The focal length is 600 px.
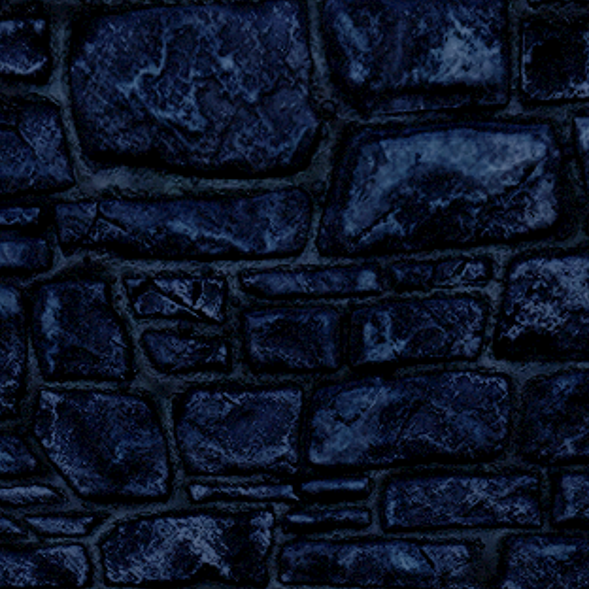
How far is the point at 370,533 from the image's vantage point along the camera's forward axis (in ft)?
12.2

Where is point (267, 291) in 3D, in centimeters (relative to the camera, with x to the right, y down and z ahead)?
(-17, 0, 330)

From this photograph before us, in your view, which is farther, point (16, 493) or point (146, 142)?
point (16, 493)

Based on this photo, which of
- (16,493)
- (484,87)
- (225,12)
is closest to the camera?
(225,12)

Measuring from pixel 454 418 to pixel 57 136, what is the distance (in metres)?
2.63

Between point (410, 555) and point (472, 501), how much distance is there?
513 millimetres

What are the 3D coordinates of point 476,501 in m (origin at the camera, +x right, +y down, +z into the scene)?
(1.05, 1.25, 3.73)

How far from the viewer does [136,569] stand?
11.9 ft

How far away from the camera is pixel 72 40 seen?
2920 millimetres

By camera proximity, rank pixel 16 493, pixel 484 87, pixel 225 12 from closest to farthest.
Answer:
pixel 225 12 < pixel 484 87 < pixel 16 493

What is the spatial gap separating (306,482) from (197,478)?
658 mm

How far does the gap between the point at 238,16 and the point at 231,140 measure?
54 centimetres

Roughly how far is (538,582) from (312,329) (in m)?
2.20

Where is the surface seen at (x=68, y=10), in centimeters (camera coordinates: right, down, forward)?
(-108, -133, 289)

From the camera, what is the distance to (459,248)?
11.0 ft

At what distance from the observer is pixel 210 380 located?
3379 millimetres

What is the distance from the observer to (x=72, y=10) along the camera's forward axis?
289cm

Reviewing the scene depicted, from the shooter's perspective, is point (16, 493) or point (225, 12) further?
point (16, 493)

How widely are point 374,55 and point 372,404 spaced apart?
5.84 feet

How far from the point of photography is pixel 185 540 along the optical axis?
360 cm

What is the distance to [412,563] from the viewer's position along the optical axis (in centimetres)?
379

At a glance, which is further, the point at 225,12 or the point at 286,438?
the point at 286,438

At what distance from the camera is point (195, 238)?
319 centimetres
